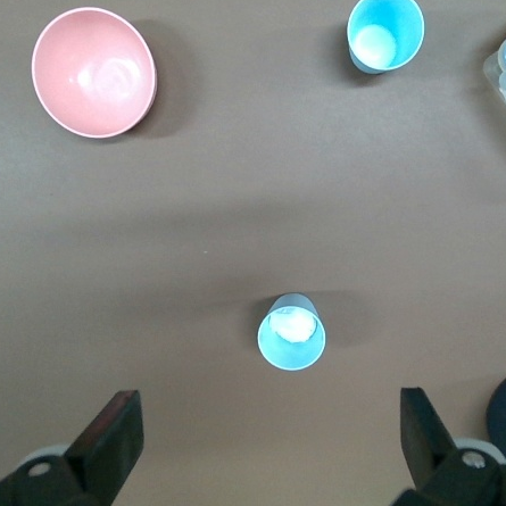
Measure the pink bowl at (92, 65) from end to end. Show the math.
Actual size ~ 13.6 cm
Edge pixels: (51, 115), (136, 30)
Size in pixels = sqrt((136 - 51)**2 + (115 - 30)**2) = 120 px
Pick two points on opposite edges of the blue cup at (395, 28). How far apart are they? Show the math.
Actual size ~ 8.4 cm
Edge pixels: (348, 36), (423, 25)
Size in pixels = sqrt((423 - 348)**2 + (36 - 25)**2) = 76 px
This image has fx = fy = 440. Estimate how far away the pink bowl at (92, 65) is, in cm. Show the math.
Depth = focal length * actual size / size in pixels = 440 * 13.6 / 120 = 49.9 cm
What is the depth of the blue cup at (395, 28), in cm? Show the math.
Depth = focal length * actual size / size in pixels = 440 * 8.4 / 76 = 48.6 cm
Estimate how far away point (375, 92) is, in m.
0.525
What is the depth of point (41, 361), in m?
0.595
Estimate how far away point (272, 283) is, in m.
0.570
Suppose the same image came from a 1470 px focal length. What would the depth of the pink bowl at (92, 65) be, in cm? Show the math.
Depth = focal length * actual size / size in pixels = 1470 * 13.6 / 120 = 166.6 cm
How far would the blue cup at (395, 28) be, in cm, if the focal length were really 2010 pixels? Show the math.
Depth = focal length * actual size / size in pixels = 2010 * 8.4 / 76 = 222.2 cm
